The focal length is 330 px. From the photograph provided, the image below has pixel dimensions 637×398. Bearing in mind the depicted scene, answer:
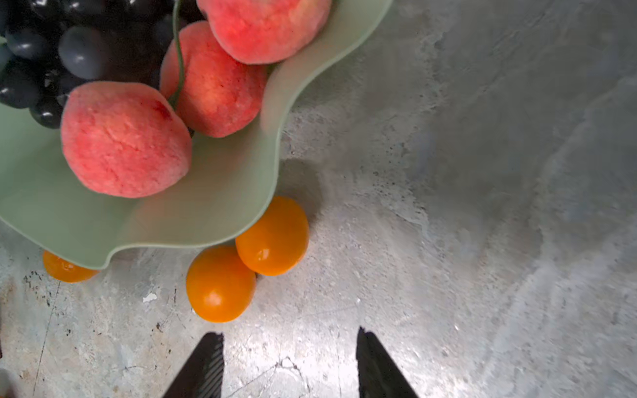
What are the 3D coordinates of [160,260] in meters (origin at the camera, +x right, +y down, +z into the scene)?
(-0.093, 0.033, 0.190)

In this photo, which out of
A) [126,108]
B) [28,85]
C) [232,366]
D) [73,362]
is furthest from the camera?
[73,362]

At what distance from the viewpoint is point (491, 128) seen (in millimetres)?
134

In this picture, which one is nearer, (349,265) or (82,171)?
(82,171)

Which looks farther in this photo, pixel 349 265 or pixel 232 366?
pixel 232 366

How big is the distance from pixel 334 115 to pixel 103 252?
10.8cm

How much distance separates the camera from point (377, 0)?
84 mm

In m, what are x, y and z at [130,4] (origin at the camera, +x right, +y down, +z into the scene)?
(-0.073, -0.071, 0.116)

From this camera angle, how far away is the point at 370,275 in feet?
0.510

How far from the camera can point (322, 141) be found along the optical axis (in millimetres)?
154

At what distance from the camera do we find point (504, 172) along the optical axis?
13.5 centimetres

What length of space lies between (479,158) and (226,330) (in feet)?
0.480

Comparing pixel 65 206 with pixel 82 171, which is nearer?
pixel 82 171

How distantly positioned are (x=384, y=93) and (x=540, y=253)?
82 millimetres

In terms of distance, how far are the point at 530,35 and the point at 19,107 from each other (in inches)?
7.96

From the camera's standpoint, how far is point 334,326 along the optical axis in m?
0.164

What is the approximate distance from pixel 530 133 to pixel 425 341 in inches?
3.51

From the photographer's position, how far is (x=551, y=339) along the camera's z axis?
0.139 meters

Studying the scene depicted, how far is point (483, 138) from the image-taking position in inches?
5.33

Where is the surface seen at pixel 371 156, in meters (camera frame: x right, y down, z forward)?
(0.023, -0.018, 0.148)

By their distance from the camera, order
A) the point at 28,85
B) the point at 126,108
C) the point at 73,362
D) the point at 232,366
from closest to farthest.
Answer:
1. the point at 126,108
2. the point at 28,85
3. the point at 232,366
4. the point at 73,362

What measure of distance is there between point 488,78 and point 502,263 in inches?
2.67

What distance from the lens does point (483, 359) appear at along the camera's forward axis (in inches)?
5.78
